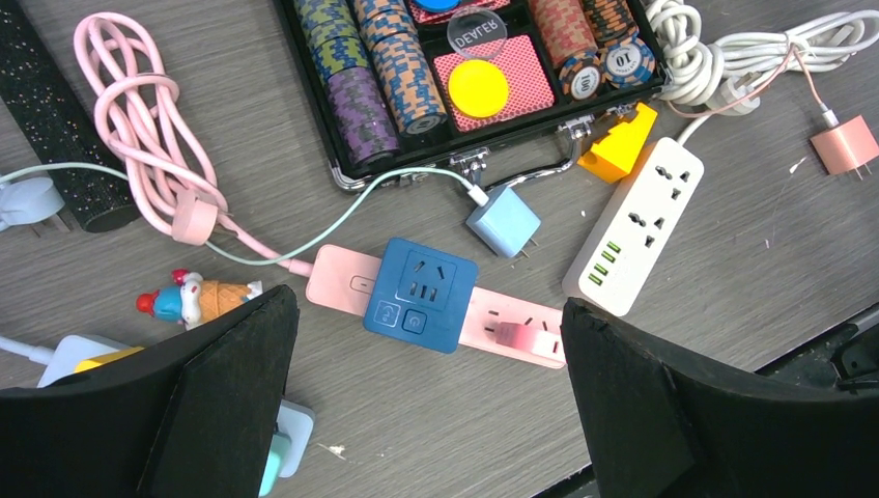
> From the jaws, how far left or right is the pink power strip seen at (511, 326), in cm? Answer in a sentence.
Centering the tool tip on the pink power strip seen at (511, 326) calls for a sideways translation of 5.1 centimeters to the right.
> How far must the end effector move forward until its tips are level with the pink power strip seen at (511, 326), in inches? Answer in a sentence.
The approach depth from the fingertips to the pink power strip seen at (511, 326) is about 2.8 inches.
